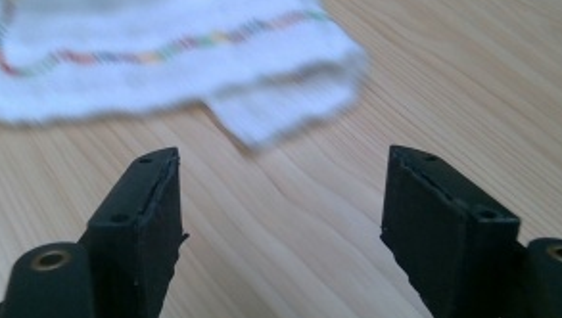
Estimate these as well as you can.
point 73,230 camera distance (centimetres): 15.2
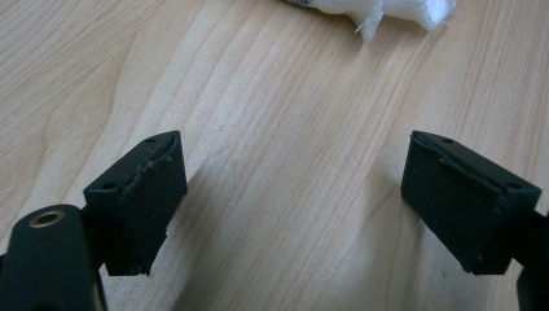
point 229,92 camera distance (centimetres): 11.7
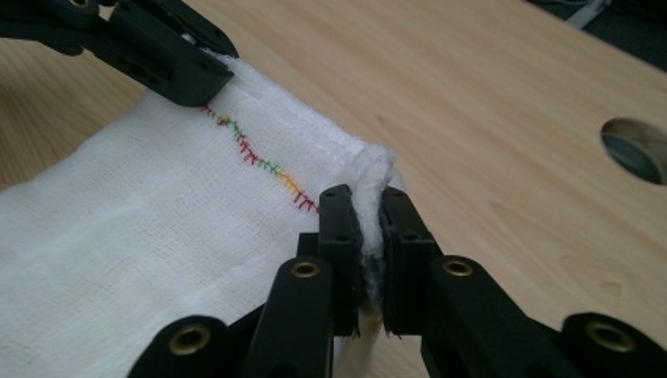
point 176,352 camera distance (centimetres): 5.2
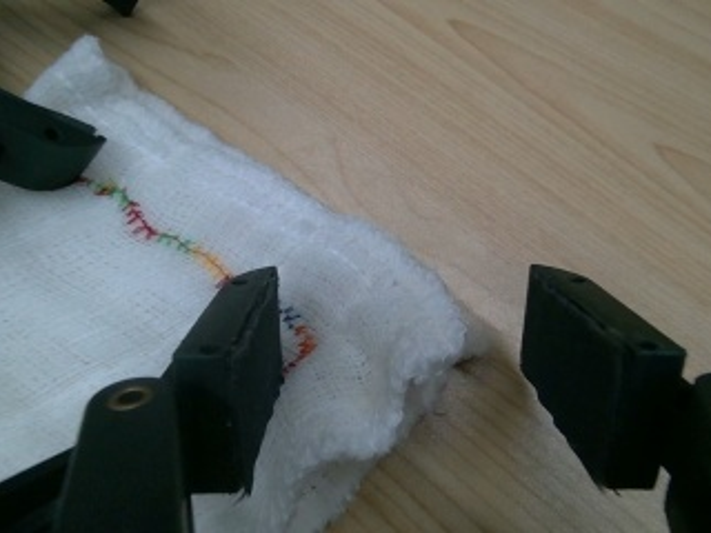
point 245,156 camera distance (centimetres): 12.6
